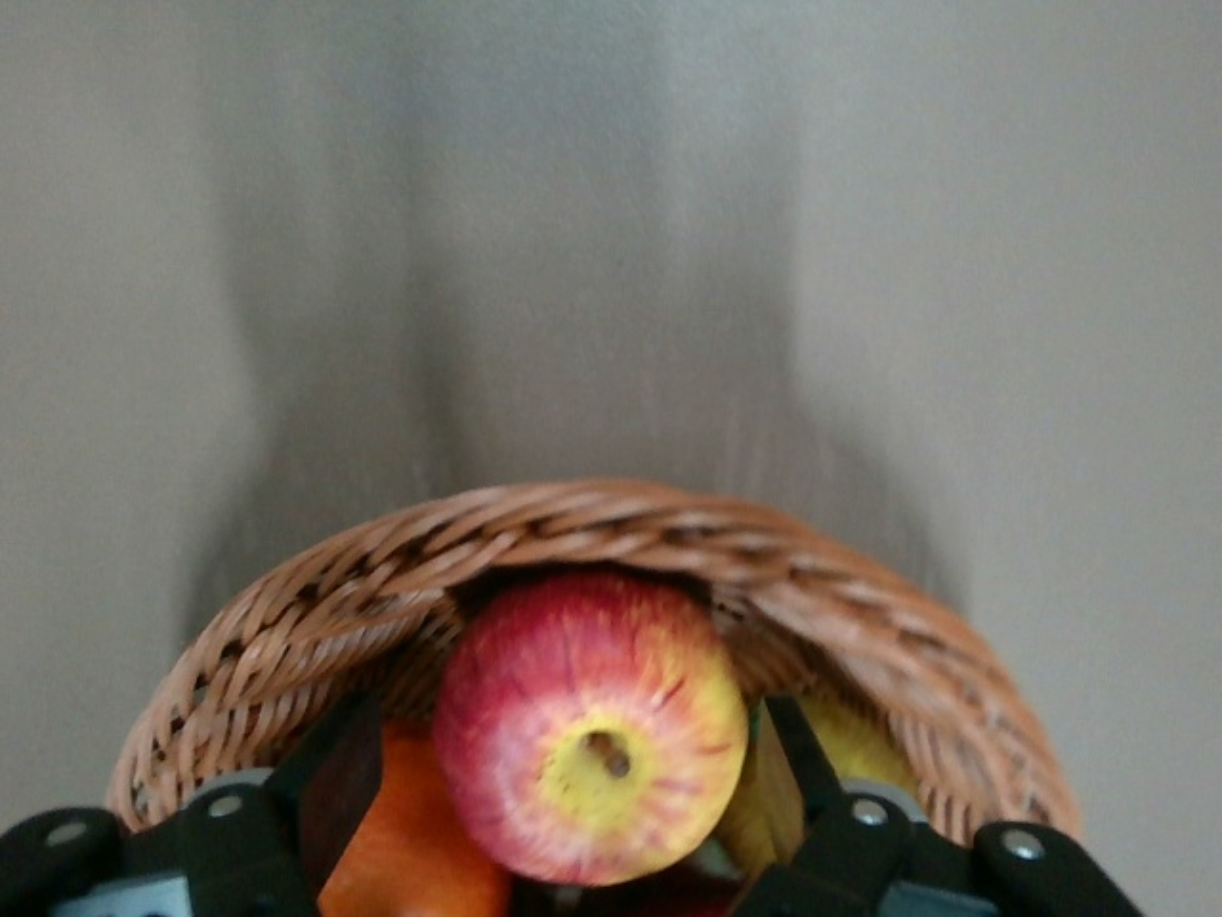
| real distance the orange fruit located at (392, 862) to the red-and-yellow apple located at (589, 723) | 2 in |
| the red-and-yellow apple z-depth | 6 in |
